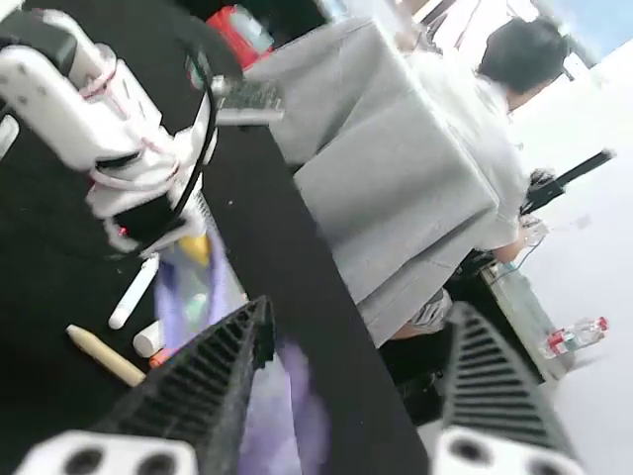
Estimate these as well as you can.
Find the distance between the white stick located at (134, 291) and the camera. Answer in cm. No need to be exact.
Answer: Looks like 37 cm.
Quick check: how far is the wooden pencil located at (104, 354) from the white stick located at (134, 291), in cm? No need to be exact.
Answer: Close to 6 cm.
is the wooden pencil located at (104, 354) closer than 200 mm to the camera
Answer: no
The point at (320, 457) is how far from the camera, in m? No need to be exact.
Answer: 0.43 m.
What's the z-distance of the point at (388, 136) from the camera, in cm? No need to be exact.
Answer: I'd estimate 72 cm.
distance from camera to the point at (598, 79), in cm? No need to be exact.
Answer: Somewhere near 205 cm.
